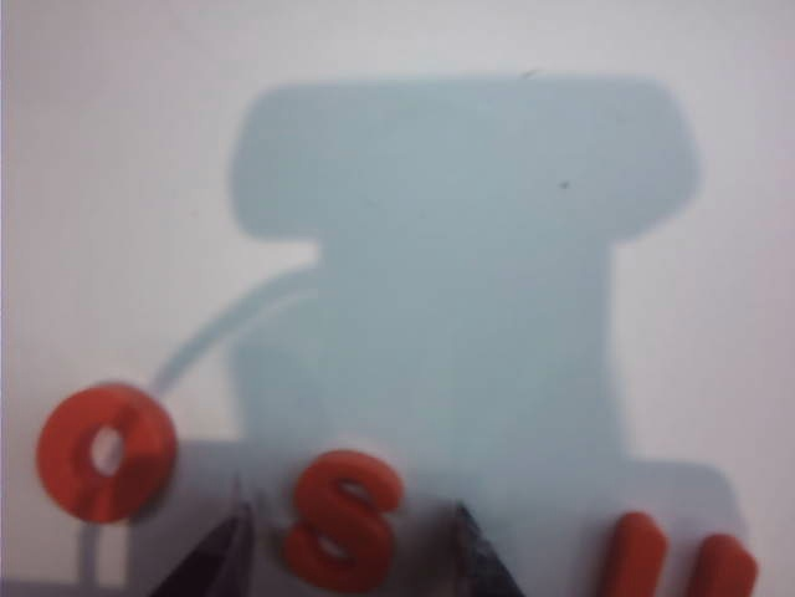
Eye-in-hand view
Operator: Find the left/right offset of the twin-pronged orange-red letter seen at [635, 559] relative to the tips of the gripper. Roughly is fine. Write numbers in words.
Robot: right: five centimetres
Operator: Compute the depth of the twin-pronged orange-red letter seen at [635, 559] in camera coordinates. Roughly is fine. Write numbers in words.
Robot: ten centimetres
